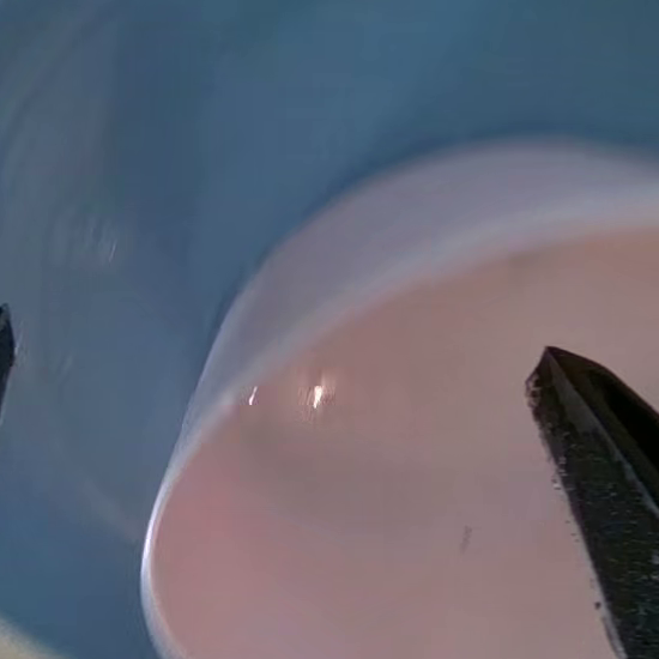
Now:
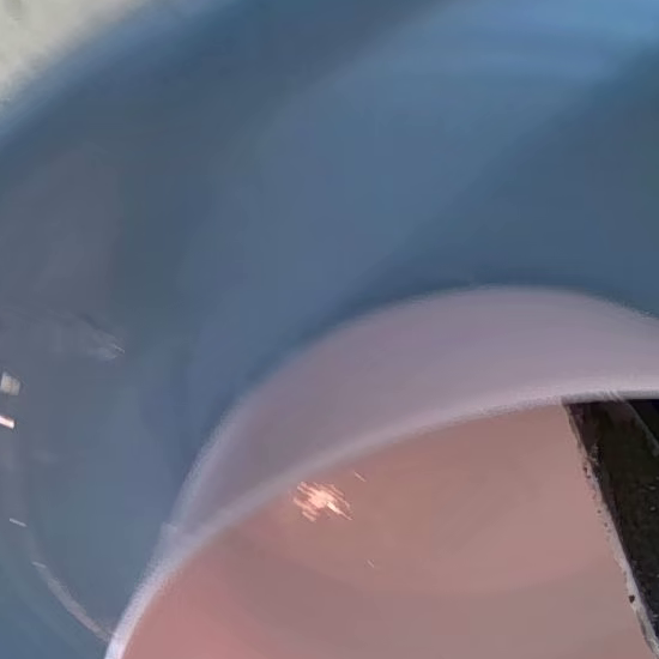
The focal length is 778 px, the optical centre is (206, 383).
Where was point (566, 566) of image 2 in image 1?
[501, 349]
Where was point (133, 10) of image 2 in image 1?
out of view
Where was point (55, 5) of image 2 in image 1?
out of view
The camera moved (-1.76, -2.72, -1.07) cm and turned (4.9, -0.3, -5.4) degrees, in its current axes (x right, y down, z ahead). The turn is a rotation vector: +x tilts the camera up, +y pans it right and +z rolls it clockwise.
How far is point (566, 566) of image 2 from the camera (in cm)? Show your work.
In image 1: (501, 349)
Lens distortion: small
Without the rotation = (501, 349) rotated by (-4.9, 0.3, 5.4) degrees = (505, 444)
Disparity in y = 444 − 566 = -122 px
Pixels from centre = 444 − 383 = 61 px
Depth = (focal length × move down − pixels from centre × move ahead) ÷ disparity = (778 × (-2.72) − 61 × (-1.07)) ÷ (-122) = (-2116.16 − (-65.27)) ÷ (-122) = -2050.89 ÷ (-122) = 16.8 cm
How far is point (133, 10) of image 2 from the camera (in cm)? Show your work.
In image 1: out of view, so can't triangulate
Estimated depth ≈ 10.7 cm
